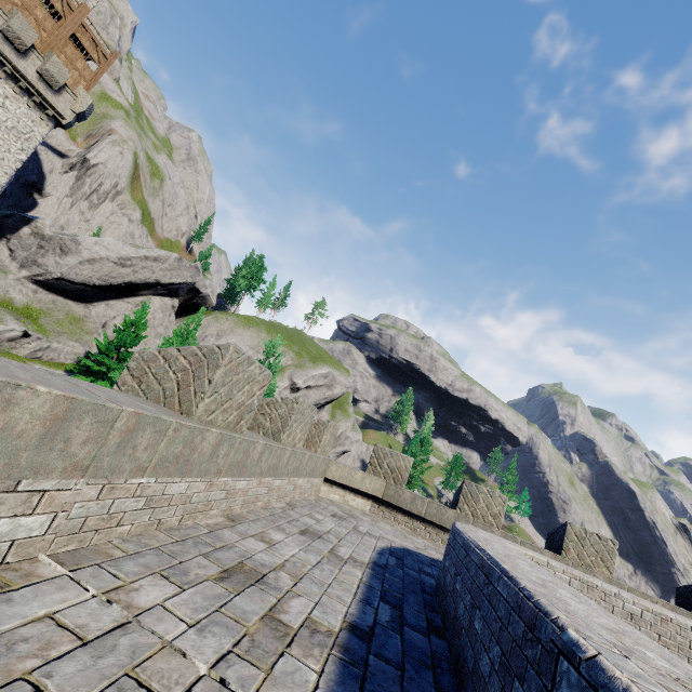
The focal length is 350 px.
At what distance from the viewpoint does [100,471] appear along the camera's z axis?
2541 mm

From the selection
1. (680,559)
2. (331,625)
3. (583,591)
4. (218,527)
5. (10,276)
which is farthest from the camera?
(680,559)

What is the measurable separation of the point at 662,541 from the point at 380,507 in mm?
99920

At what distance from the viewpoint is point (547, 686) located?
1.68 metres

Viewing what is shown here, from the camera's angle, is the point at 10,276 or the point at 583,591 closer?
the point at 583,591

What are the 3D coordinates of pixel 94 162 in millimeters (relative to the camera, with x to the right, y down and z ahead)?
(-37304, -27196, 51344)

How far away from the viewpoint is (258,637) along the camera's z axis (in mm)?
2451

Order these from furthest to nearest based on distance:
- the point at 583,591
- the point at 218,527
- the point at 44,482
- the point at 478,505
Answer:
1. the point at 478,505
2. the point at 583,591
3. the point at 218,527
4. the point at 44,482

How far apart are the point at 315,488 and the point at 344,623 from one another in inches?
245

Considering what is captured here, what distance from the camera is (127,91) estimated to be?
2653 inches

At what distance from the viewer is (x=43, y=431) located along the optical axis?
6.79 ft

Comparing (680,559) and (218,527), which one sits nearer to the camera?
(218,527)

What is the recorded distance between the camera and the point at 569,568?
21.3ft

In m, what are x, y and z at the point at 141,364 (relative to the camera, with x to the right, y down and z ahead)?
(-2.51, 0.23, 4.23)

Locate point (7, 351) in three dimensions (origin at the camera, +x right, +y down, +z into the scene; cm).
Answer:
(-2800, 49, 2858)

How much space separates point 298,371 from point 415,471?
2540cm

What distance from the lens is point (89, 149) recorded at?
171 ft

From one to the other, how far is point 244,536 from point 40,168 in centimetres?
6449

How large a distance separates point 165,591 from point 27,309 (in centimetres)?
3982

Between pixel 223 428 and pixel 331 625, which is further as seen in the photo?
pixel 223 428

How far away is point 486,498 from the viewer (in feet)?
35.0

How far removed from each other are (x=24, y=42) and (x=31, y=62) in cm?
120

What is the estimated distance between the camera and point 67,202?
48469 mm
